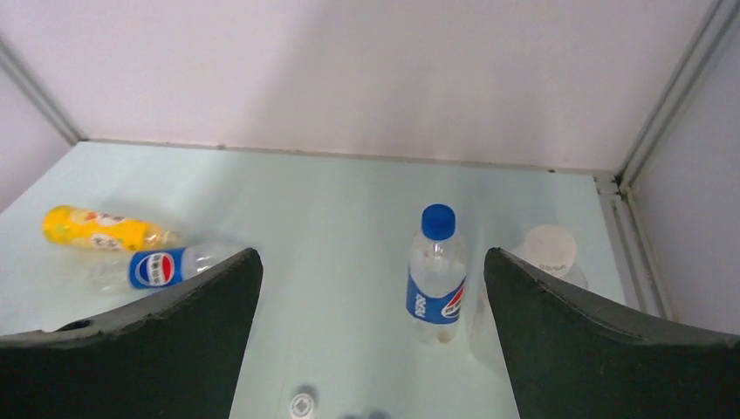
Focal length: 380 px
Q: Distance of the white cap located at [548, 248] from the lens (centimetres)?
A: 29.9
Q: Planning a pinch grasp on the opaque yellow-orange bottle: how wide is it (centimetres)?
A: 5.6
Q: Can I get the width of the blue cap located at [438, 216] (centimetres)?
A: 2.9
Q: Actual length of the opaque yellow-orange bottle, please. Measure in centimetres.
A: 21.2
